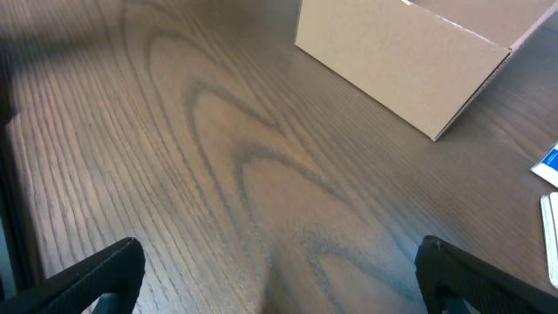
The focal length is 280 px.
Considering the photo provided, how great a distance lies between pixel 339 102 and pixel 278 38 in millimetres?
123

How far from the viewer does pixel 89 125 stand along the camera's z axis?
25.1 cm

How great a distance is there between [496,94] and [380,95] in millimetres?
153

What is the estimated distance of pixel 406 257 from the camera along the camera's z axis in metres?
0.205

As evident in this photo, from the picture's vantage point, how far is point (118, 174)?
225 mm

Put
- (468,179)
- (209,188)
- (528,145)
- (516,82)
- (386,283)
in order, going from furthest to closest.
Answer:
(516,82), (528,145), (468,179), (209,188), (386,283)

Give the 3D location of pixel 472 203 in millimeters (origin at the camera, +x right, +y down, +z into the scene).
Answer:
(164, 40, 235)

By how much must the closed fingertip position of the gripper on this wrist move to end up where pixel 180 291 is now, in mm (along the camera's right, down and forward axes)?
(-62, 53, 86)

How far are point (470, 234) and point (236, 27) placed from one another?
331 mm

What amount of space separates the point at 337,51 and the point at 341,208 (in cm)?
17.0

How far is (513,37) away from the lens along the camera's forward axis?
0.272m

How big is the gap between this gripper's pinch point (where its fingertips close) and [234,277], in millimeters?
108

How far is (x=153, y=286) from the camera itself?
0.182 meters

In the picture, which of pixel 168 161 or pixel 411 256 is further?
pixel 168 161

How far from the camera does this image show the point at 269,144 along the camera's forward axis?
10.02 inches

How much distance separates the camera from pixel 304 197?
22.7 cm

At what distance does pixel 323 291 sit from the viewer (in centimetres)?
18.7

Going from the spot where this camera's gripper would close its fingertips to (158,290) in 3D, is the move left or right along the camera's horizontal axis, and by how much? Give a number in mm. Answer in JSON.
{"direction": "left", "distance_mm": 76}

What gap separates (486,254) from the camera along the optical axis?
211 mm

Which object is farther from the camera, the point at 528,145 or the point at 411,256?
the point at 528,145

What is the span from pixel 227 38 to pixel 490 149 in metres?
0.307

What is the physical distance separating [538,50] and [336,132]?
0.340m

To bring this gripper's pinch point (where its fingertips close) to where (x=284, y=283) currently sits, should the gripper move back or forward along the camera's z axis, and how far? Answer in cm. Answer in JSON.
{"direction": "forward", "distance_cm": 9.4}

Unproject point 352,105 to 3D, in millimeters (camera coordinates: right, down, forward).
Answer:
(79, -52, 291)

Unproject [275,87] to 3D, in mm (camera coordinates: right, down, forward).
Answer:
(0, -71, 298)

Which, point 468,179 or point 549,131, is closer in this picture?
point 468,179

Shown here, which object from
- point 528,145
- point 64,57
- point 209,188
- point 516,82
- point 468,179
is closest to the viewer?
point 209,188
